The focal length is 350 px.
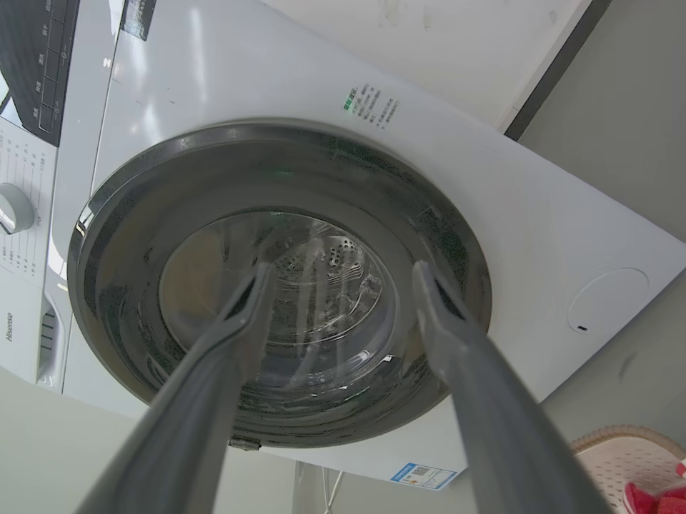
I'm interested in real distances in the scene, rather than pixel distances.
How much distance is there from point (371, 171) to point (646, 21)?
2.500 feet

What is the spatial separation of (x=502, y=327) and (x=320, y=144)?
1.158ft

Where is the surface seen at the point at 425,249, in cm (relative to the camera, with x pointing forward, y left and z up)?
(36.9, -8.5, 0.8)

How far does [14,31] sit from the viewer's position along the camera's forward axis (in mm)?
321

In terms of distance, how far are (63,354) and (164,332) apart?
177 mm

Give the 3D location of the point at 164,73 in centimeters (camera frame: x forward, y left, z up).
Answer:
(31.5, 16.3, 16.9)

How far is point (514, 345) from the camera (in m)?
0.50

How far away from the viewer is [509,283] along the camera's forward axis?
446mm

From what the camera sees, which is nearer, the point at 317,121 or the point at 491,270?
the point at 317,121

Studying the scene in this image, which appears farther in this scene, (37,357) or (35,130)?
(37,357)

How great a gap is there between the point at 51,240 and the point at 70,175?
98 millimetres

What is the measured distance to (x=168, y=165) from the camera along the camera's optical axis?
314 mm

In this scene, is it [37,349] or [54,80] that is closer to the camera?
[54,80]

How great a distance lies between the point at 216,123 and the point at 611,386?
2.043ft

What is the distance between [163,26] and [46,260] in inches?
13.10

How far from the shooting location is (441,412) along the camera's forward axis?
566 mm

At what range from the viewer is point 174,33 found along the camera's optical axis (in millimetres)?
298

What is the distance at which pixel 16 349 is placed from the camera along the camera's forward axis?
0.49 m

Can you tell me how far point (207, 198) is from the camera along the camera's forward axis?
0.34m

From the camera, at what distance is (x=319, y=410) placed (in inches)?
21.17

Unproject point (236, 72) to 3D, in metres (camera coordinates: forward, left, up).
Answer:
(0.312, 0.096, 0.166)
